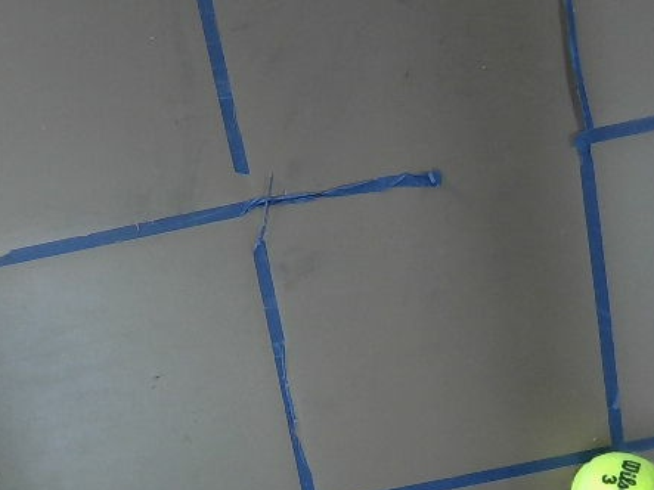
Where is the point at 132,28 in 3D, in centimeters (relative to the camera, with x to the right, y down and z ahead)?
(-13.1, -14.5, 45.8)

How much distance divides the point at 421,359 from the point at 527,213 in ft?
0.43

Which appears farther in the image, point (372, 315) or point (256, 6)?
point (372, 315)

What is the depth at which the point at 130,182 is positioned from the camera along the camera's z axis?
1.551 ft

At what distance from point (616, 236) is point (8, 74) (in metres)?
0.44

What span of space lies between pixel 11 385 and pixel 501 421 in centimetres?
36.7

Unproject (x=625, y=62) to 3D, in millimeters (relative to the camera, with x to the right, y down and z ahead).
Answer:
(204, -125, 491)

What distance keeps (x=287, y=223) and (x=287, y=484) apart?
20.1 cm

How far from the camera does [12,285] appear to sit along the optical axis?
0.48 metres

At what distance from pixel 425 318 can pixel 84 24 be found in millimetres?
313

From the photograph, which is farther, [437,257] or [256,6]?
[437,257]

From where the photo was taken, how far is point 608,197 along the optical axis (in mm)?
505

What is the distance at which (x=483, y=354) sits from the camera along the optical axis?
515 mm

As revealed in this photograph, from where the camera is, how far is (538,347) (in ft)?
1.70

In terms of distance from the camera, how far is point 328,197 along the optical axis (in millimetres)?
487

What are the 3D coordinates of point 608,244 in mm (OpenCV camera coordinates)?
(202, 0, 510)

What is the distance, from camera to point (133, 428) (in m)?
0.50

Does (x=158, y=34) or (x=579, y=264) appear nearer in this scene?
(x=158, y=34)

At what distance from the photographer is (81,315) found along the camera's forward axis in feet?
1.59

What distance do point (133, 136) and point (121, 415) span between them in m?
0.20

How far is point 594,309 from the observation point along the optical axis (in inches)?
20.35
